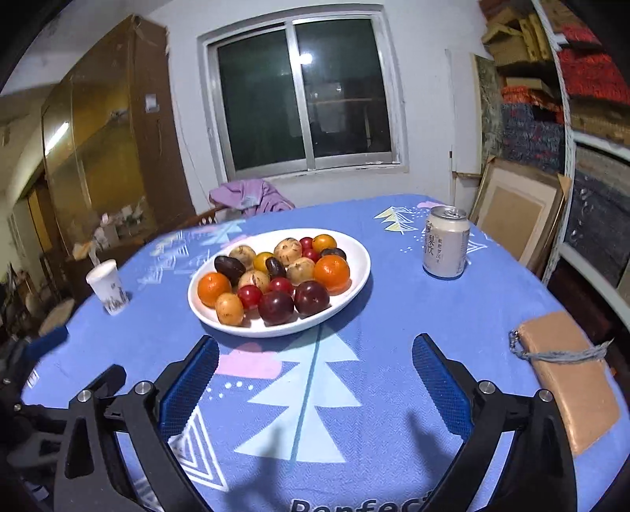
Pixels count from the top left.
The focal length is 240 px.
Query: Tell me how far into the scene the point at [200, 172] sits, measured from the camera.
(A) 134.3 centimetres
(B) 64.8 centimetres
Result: (A) 134.3 centimetres
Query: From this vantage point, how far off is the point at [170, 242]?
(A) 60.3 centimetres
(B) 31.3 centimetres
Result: (A) 60.3 centimetres
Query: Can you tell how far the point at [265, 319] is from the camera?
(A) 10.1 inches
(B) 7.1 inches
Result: (A) 10.1 inches
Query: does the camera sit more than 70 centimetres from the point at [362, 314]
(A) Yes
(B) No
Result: (B) No
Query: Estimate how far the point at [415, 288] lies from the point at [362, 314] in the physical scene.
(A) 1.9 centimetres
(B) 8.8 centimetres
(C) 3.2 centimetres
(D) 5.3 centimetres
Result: (B) 8.8 centimetres
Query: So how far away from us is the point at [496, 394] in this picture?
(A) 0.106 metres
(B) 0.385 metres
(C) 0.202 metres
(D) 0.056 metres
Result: (D) 0.056 metres
